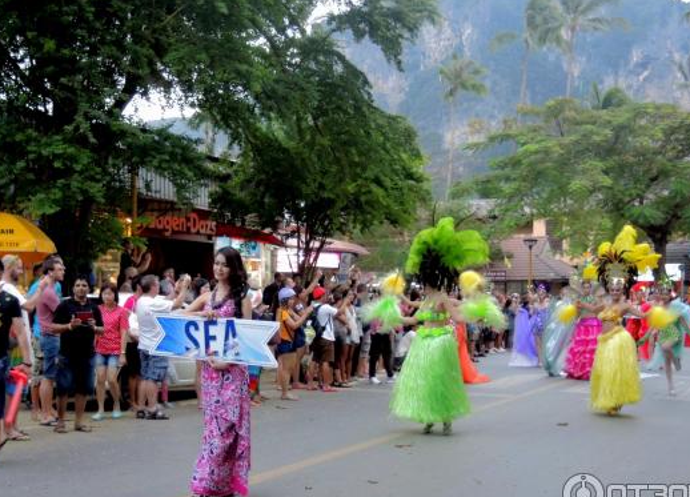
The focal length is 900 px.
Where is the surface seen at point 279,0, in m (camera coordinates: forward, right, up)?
(16.61, -1.21, 4.55)

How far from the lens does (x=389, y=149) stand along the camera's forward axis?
65.5 feet

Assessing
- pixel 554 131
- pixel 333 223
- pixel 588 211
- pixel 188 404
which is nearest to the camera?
pixel 188 404

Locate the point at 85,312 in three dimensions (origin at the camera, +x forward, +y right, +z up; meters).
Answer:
(10.17, -2.89, -0.71)

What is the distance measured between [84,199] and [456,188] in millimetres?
24794

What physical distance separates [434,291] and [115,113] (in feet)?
25.0

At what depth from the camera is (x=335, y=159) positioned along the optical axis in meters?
19.9

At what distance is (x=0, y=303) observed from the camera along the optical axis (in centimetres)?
802

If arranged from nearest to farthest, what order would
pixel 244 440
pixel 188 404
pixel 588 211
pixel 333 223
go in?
1. pixel 244 440
2. pixel 188 404
3. pixel 333 223
4. pixel 588 211

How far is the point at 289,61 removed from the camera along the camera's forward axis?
61.8 ft

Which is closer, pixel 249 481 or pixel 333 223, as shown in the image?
pixel 249 481

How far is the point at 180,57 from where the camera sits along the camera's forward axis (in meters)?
15.3

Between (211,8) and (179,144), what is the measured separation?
97.6 inches

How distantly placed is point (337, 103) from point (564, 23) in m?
51.3

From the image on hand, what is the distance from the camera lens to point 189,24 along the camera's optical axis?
16.1m

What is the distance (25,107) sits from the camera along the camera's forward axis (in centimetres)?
1593

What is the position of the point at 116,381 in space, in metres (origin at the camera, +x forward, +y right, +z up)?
(11.41, -2.86, -1.67)

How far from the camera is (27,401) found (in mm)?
12265

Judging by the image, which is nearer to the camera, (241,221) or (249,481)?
(249,481)

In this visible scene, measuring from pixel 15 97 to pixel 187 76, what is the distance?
302cm

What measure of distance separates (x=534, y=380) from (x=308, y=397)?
5.36m

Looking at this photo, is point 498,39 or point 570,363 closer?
point 570,363

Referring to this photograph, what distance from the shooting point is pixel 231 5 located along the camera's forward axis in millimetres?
15585
